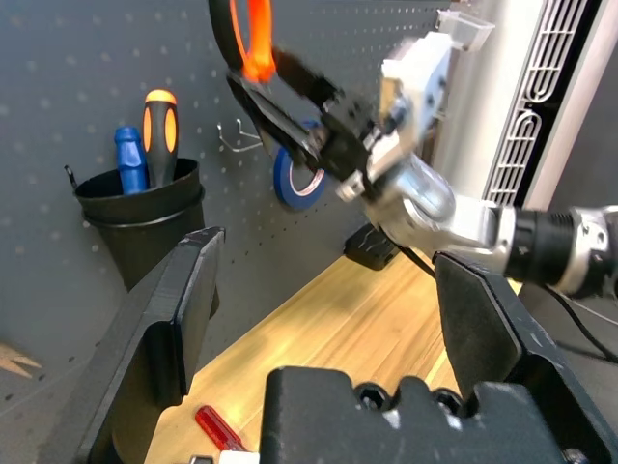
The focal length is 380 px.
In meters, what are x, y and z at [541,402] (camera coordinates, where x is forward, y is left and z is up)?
(0.076, -0.048, -0.034)

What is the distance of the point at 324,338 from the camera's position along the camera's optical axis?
0.55 meters

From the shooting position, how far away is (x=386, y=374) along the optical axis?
0.49 meters

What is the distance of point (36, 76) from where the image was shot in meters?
0.26

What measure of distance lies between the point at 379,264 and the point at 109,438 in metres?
0.62

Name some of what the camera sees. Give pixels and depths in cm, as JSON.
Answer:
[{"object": "bare hook", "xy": [237, 136], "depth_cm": 40.7}]

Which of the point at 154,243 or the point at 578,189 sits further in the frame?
the point at 578,189

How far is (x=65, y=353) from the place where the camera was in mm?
326

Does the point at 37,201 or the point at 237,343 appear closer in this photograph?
the point at 37,201

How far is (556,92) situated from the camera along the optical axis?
0.89m

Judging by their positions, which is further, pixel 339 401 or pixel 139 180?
pixel 139 180

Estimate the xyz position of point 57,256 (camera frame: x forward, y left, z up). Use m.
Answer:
(0.298, 0.195, -0.016)

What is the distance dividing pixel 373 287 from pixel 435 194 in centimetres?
36.4

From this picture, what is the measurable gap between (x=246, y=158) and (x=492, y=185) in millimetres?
830

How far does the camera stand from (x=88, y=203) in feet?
0.76

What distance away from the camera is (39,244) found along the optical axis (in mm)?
285

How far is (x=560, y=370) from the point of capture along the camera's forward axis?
7.4 cm

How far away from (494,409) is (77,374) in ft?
1.24
